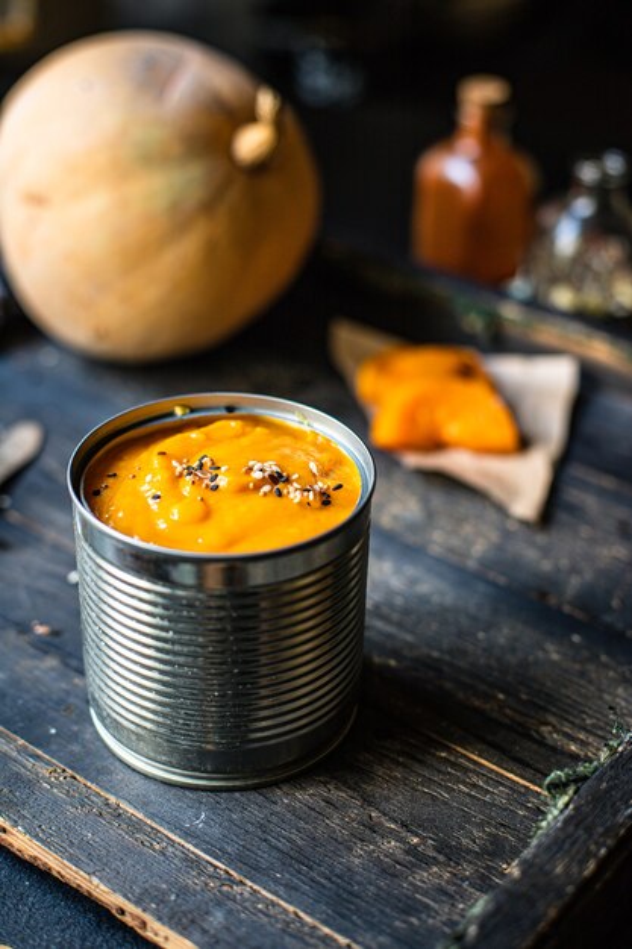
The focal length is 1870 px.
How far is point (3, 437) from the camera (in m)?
0.666
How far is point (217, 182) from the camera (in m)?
0.670
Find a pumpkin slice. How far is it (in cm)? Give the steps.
Pixel: (444, 417)
Edges: (375, 414), (513, 419)
Span in pixels = √((513 − 375)² + (419 − 414)²) = 138 px
Real span ≈ 4.9 cm
Depth = focal length × real span ÷ span in pixels = 1870 × 4.9 ÷ 138 = 66.4 cm
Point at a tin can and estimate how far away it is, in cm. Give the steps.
Pixel: (220, 626)
Edges: (211, 396), (229, 787)
Span in pixels = √((229 − 211)² + (787 − 396)²) = 391 px
Real span ≈ 10.4 cm
Depth = focal length × real span ÷ span in pixels = 1870 × 10.4 ÷ 391 = 49.7 cm
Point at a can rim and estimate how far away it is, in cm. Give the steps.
Pixel: (225, 397)
Edges: (67, 473), (373, 473)
Span in pixels = 373 − 67 = 306 px
Real span ≈ 8.3 cm
Depth = focal length × real span ÷ span in pixels = 1870 × 8.3 ÷ 306 = 50.7 cm
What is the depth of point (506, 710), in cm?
55.0
